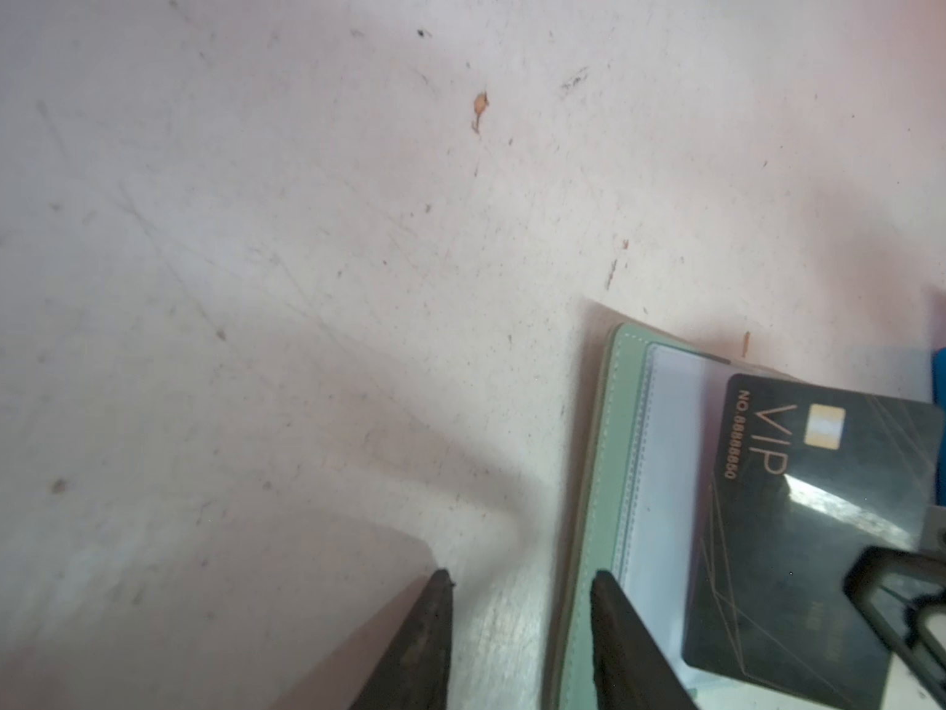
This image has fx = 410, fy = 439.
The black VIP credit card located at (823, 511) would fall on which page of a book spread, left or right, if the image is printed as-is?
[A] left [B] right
B
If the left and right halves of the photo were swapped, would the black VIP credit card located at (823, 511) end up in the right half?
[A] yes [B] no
B
